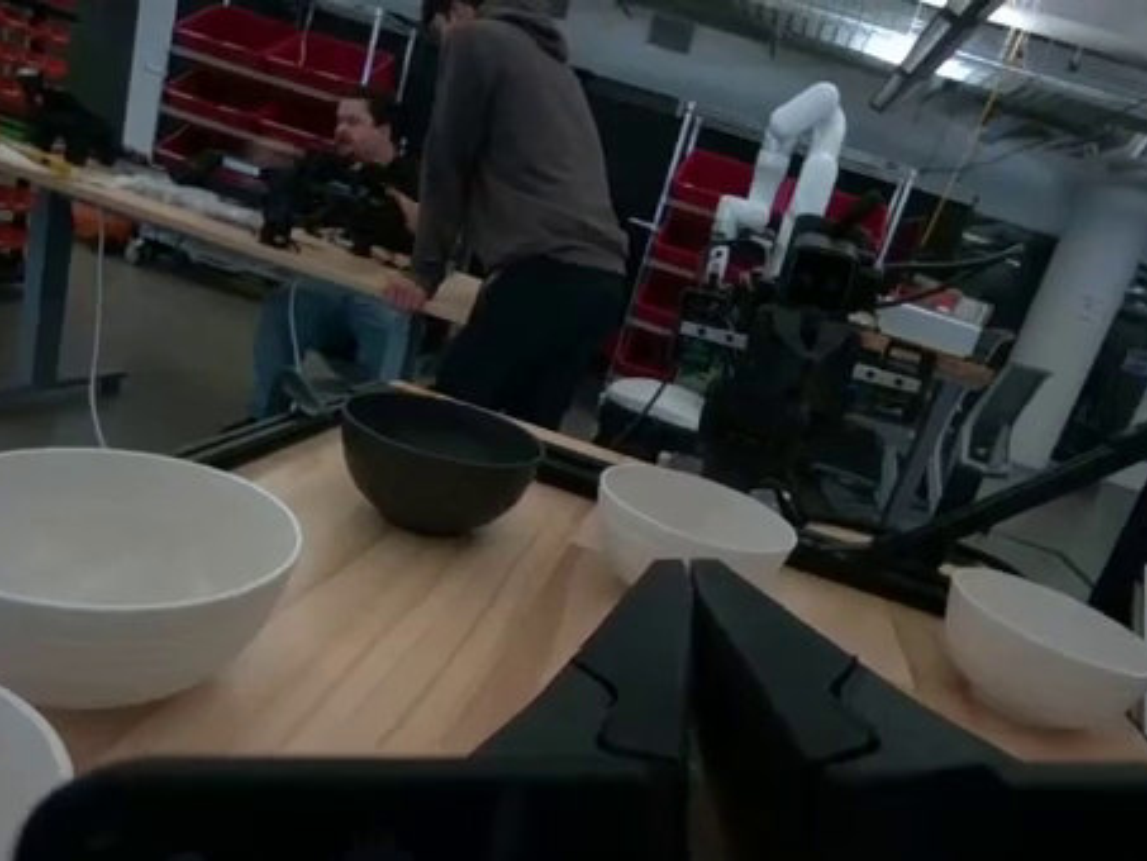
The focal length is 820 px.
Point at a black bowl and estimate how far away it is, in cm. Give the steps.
Location: (424, 495)
Endpoints: (346, 452), (531, 482)
Apparent span = sqrt((531 - 346)^2 + (482 - 452)^2) = 187 px
Real span ≈ 13.1 cm
Distance from the camera = focal length * real span / apparent span = 820 * 13.1 / 187 = 57.4 cm
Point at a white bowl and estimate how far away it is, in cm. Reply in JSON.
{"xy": [92, 560], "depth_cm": 39.3}
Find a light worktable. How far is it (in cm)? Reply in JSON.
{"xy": [317, 262], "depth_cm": 238.0}
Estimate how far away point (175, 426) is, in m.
3.124
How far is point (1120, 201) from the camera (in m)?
5.069
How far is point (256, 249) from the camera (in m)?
2.331
